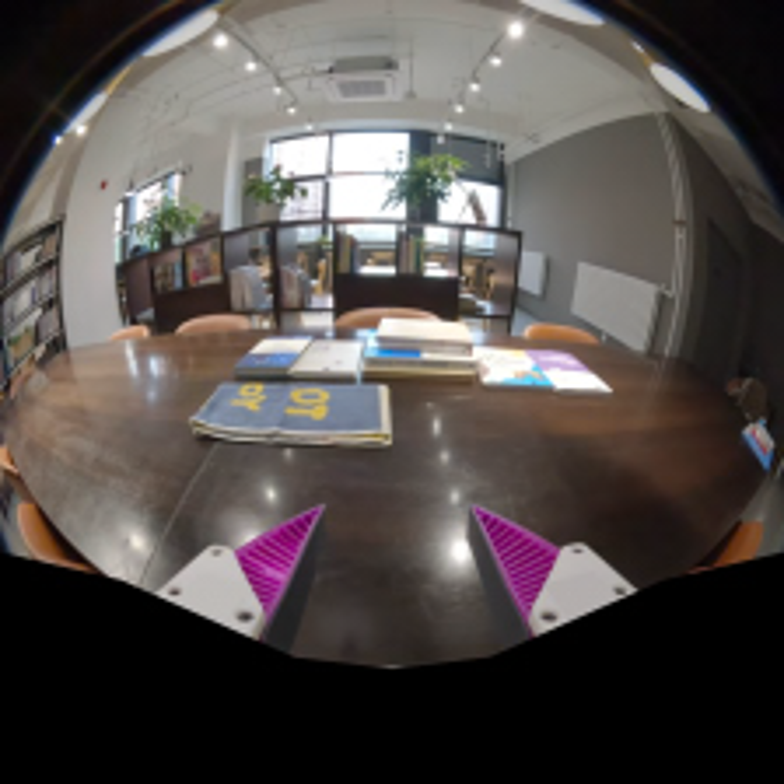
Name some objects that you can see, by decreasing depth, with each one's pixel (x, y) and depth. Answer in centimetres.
white radiator: [533, 264], 435.9 cm
white radiator: [624, 306], 229.7 cm
green potted plant: [274, 190], 161.1 cm
green potted plant: [166, 218], 146.8 cm
green potted plant: [432, 176], 145.8 cm
brown chair: [544, 330], 110.3 cm
brown chair: [362, 316], 109.2 cm
brown chair: [204, 323], 107.2 cm
book: [509, 369], 73.8 cm
book: [565, 372], 73.7 cm
book: [323, 358], 73.7 cm
book: [393, 334], 71.0 cm
book: [271, 358], 70.2 cm
book: [295, 414], 53.1 cm

